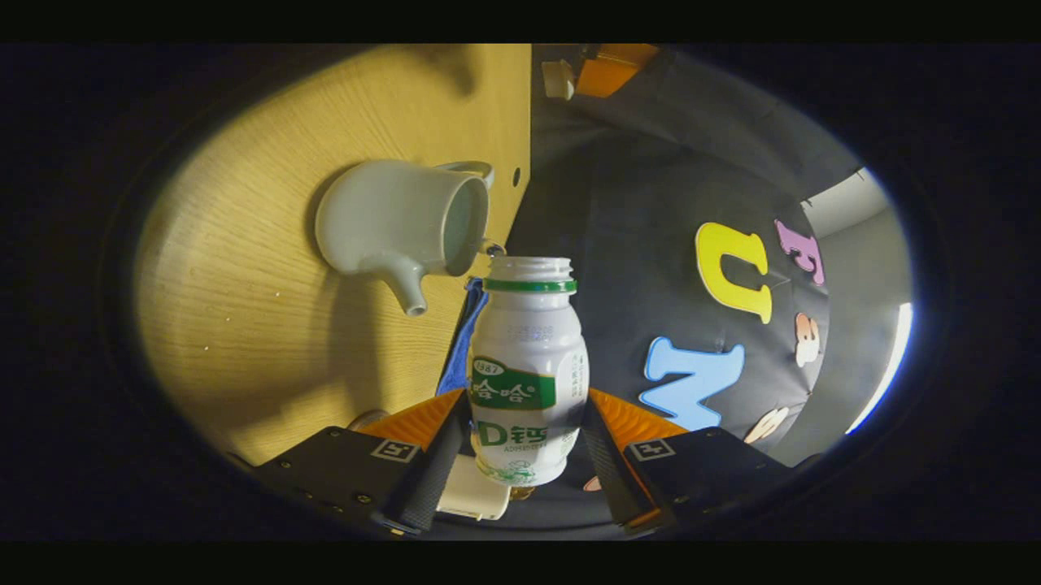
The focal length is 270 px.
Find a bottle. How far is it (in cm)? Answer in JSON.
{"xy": [527, 374], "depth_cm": 10.7}
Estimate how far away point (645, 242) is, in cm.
53.8
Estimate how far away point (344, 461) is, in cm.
6.1
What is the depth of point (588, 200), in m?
0.566
